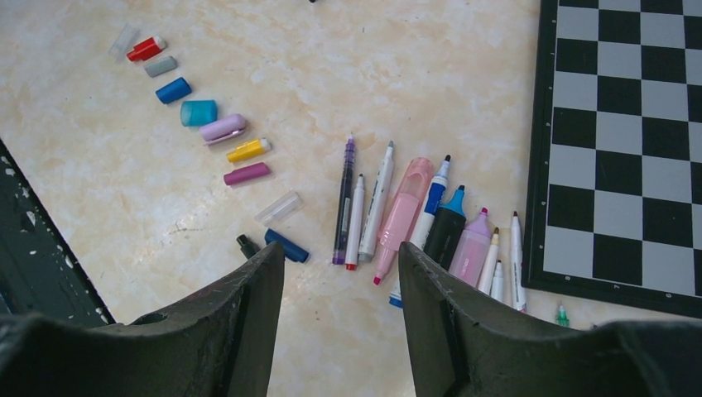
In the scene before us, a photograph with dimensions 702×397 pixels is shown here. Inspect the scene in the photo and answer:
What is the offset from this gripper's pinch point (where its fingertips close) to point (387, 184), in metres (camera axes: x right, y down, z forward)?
(0.036, -0.035, 0.169)

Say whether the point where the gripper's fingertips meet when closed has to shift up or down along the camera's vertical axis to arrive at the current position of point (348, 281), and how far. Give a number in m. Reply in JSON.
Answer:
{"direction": "down", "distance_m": 0.049}

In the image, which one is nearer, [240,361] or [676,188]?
[240,361]

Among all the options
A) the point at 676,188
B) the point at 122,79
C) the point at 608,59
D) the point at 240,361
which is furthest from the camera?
the point at 122,79

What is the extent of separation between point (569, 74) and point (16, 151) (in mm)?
552

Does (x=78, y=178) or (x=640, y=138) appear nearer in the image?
(x=640, y=138)

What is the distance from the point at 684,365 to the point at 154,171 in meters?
0.392

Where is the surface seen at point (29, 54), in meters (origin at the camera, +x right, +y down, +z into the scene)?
(-0.367, -0.167, 0.404)

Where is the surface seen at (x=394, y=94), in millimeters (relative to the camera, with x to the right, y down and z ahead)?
(42, -104, 349)

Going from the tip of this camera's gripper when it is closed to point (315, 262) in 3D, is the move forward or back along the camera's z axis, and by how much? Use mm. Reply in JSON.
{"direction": "forward", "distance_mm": 164}

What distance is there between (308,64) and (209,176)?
150 millimetres

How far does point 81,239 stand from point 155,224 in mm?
74

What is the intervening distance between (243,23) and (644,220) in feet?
1.379

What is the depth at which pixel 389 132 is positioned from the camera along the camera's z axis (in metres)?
0.339

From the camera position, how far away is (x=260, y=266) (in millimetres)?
111

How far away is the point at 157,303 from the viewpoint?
31.6 cm

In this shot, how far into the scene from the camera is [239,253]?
322 mm

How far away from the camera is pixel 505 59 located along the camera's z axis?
1.141 ft

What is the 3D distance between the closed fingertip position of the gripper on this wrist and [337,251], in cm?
16.0

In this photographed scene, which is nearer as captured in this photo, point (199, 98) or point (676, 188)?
point (676, 188)

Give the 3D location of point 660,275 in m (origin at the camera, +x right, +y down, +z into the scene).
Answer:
(0.233, 0.056, 0.267)

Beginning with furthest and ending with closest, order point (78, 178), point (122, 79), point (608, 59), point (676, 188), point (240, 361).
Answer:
point (122, 79)
point (78, 178)
point (608, 59)
point (676, 188)
point (240, 361)

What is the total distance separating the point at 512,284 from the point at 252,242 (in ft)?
0.732

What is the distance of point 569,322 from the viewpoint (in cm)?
28.2

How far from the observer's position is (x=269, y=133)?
35.0cm

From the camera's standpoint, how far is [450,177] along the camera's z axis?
1.057ft

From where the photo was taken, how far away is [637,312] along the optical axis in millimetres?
280
